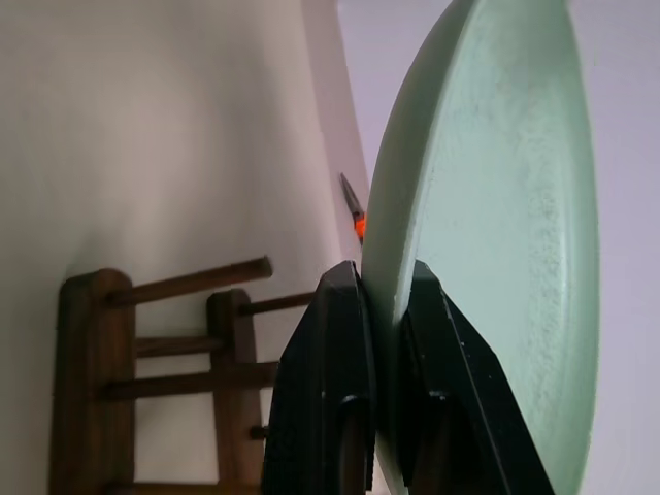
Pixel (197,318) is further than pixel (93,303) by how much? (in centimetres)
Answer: Roughly 8.1 centimeters
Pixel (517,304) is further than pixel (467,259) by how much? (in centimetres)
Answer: Roughly 3.4 centimeters
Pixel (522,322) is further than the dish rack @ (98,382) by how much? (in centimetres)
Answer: Roughly 2.6 centimeters
